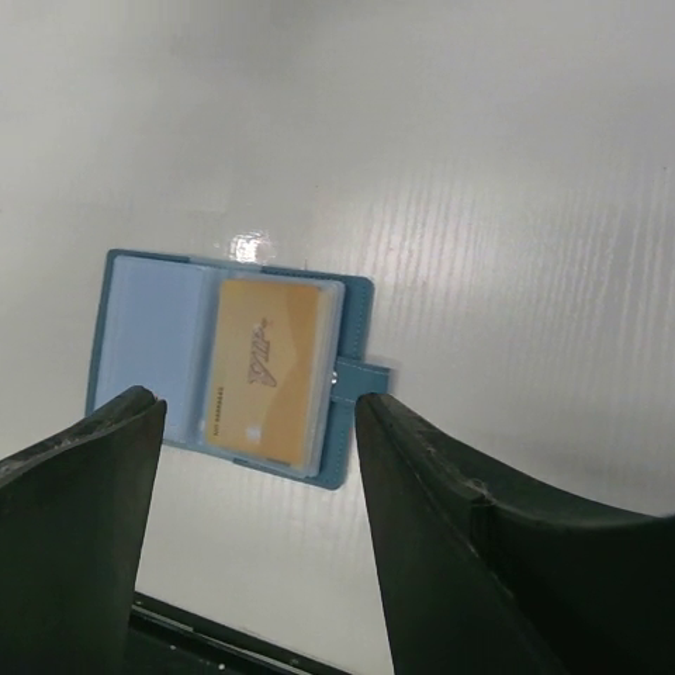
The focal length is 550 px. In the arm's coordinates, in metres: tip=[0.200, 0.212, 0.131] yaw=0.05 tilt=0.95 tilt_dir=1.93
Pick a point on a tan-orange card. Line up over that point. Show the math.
Tan-orange card: at (265, 343)
Going straight down, the gripper lands at: (360, 378)
Error right in the image ≈ -0.047 m
Error up in the image ≈ 0.016 m
Image right, in the arm's axes = (cos(yaw), sin(yaw)) = (cos(0.05), sin(0.05)) = (0.999, 0.050)
Image up, in the arm's axes = (-sin(yaw), cos(yaw)) = (-0.050, 0.999)
Move = error right × image right + error up × image up = -0.047 × (0.999, 0.050) + 0.016 × (-0.050, 0.999) = (-0.048, 0.014) m
Goal = tip + move = (0.200, 0.212) + (-0.048, 0.014) = (0.152, 0.226) m
Length of the move = √((-0.048)² + 0.014²) = 0.050 m
Lined up to begin with (within 0.02 m)? 0.050 ≥ 0.02, so no
